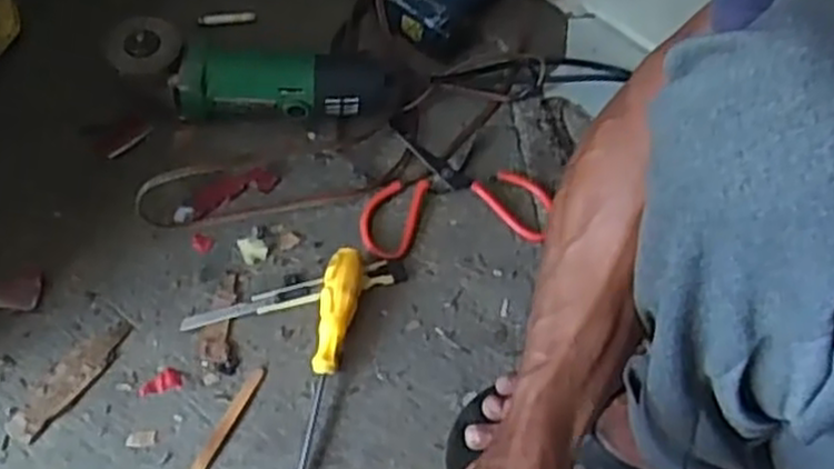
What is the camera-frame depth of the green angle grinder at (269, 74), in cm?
79.4
